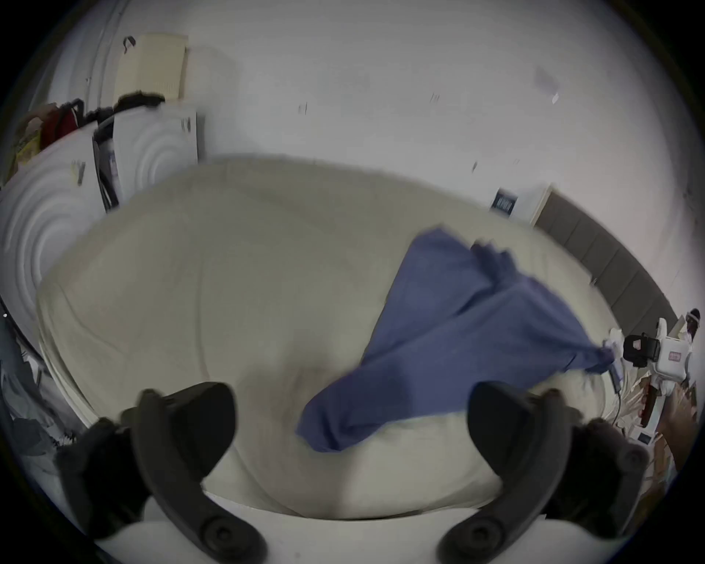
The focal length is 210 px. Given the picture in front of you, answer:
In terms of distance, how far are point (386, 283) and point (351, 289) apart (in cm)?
6.3

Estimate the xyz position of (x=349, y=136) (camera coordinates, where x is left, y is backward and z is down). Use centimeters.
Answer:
(1.7, -90.8, -75.8)

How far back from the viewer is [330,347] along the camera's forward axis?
24.2 cm

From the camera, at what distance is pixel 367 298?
30.7 centimetres

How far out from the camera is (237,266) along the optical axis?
11.76 inches

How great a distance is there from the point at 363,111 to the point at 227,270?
102.1 centimetres

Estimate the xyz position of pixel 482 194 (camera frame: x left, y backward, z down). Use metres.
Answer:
(-0.789, -1.037, -0.540)

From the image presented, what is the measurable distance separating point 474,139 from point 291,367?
4.262 feet

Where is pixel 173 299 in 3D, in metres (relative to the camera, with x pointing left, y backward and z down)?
(0.260, -0.230, 0.025)

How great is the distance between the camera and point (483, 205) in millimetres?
1085

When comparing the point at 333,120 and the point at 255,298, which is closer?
the point at 255,298

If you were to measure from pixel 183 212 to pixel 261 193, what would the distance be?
0.216m

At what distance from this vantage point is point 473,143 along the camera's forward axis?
852 millimetres

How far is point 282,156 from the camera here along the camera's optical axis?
99.0cm

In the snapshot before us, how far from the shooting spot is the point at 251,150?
958 millimetres

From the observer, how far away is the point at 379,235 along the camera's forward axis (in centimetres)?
44.9

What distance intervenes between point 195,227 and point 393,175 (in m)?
0.999

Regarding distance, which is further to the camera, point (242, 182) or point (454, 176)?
point (454, 176)

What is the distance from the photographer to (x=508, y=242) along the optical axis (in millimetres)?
656

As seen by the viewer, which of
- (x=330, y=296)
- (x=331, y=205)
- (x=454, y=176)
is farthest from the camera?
(x=454, y=176)

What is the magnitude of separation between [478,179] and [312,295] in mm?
1225

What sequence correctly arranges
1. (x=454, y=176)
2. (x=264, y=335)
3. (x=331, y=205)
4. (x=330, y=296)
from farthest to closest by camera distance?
(x=454, y=176) → (x=331, y=205) → (x=330, y=296) → (x=264, y=335)

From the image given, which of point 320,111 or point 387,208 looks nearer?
point 387,208
